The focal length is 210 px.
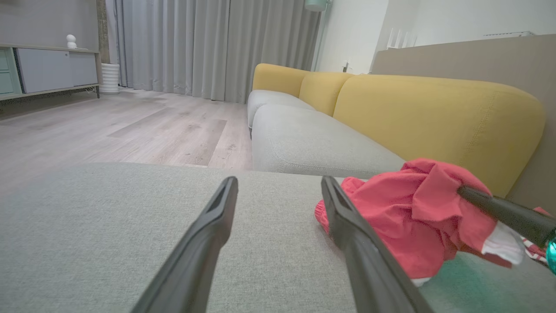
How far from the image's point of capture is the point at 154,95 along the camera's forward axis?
3033mm

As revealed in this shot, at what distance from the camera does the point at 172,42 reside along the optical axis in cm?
313.1

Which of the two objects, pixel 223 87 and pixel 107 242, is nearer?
pixel 107 242

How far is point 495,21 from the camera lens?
107.8 cm

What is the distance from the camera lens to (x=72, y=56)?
184.6 cm

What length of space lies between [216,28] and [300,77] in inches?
62.40

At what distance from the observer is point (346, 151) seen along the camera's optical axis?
0.728 meters

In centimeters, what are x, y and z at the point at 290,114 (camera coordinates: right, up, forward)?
(7.2, 28.2, 117.9)

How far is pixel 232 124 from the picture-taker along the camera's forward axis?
2238 millimetres

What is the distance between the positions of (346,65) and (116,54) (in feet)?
10.749

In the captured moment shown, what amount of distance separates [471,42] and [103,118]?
252.0 centimetres

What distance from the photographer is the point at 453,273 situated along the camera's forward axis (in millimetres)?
247

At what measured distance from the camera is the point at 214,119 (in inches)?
90.28

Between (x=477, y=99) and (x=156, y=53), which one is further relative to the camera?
(x=156, y=53)

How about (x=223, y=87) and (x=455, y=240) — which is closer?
(x=455, y=240)

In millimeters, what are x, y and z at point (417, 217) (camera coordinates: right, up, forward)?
(149, -56, 223)

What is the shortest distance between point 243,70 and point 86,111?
2227 mm

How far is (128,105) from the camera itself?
2.224 meters

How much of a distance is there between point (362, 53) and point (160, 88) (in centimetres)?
301.4

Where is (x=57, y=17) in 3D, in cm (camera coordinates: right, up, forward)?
(-223.9, 150.9, 197.7)

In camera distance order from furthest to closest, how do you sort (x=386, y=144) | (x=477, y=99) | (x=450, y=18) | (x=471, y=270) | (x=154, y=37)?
(x=154, y=37), (x=450, y=18), (x=386, y=144), (x=477, y=99), (x=471, y=270)

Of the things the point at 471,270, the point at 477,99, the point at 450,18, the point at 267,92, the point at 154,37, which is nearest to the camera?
the point at 471,270

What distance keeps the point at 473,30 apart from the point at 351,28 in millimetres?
1222
